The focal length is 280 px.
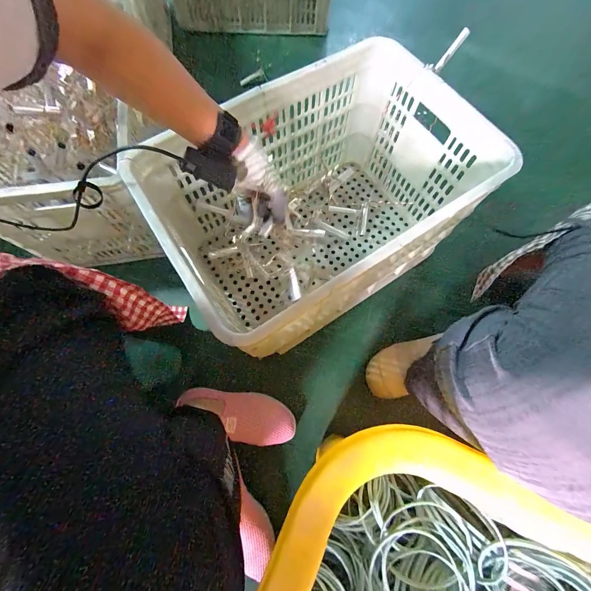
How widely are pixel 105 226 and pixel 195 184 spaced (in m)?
0.190

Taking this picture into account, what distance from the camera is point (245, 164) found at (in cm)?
41.4

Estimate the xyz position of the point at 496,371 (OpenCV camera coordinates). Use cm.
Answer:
(13.2, 5.0, 18.4)

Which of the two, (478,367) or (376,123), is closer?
(478,367)

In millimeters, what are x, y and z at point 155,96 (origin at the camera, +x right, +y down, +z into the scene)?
(-163, -233, 329)

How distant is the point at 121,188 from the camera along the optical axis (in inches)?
18.15

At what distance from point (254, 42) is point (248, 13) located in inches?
3.51

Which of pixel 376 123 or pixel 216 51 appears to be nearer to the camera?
pixel 376 123

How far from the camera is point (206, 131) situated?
372mm

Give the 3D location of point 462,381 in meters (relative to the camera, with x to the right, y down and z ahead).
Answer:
(0.127, 0.066, 0.215)

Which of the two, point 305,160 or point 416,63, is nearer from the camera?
point 416,63

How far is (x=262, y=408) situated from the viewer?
548 millimetres

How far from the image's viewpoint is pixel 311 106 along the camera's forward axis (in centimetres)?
54.8

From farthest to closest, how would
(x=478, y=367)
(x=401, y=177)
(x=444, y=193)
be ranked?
(x=401, y=177) > (x=444, y=193) > (x=478, y=367)

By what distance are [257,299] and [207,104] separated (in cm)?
37.6

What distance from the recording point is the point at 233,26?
95.6cm

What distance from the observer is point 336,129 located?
639 mm

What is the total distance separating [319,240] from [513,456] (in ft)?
1.841

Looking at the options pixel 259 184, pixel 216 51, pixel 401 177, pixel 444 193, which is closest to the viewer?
pixel 259 184

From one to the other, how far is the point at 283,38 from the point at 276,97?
0.778 meters

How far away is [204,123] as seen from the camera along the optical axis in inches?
14.38

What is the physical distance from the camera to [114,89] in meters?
0.314

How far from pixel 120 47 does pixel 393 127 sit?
1.689ft
